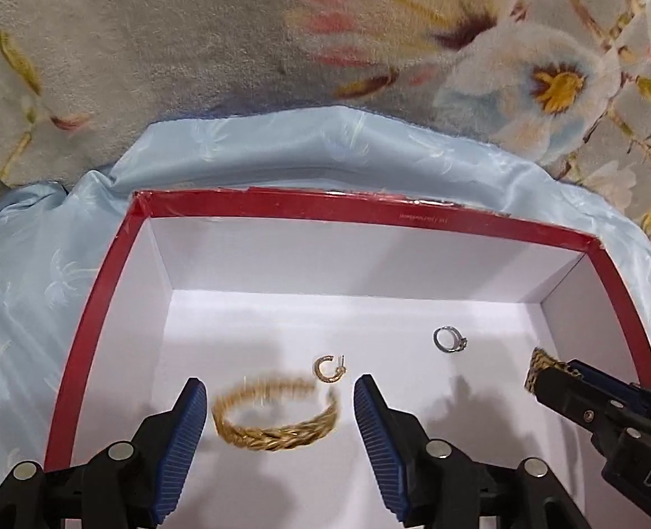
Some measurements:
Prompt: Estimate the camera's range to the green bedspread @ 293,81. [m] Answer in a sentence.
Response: I don't see a green bedspread.

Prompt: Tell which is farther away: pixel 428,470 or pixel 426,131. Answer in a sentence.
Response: Comparing pixel 428,470 with pixel 426,131, the object at greater depth is pixel 426,131.

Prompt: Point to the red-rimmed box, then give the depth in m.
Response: 93,321, 0.121m

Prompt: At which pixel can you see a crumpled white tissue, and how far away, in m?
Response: I don't see the crumpled white tissue anywhere in the frame.

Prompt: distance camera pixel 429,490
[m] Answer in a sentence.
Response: The depth of pixel 429,490 is 0.065m.

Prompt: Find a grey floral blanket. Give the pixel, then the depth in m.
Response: 222,29, 0.204m

